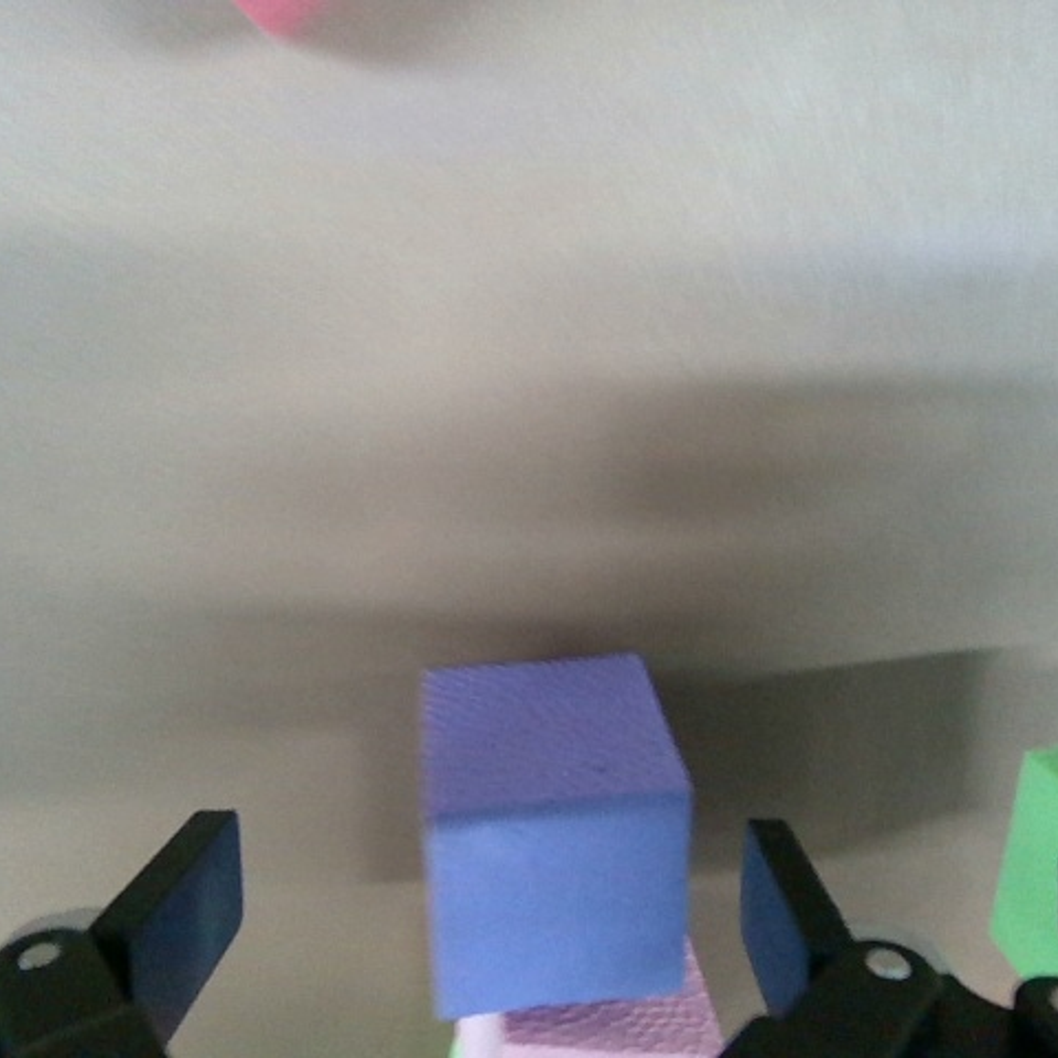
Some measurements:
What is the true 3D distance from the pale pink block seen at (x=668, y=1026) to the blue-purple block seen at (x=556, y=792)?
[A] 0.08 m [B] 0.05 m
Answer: [A]
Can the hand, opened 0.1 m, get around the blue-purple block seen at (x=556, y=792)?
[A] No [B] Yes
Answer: [B]
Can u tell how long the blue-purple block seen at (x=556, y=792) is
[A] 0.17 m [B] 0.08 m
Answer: [B]
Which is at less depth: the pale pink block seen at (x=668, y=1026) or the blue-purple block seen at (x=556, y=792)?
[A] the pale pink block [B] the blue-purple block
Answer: [B]
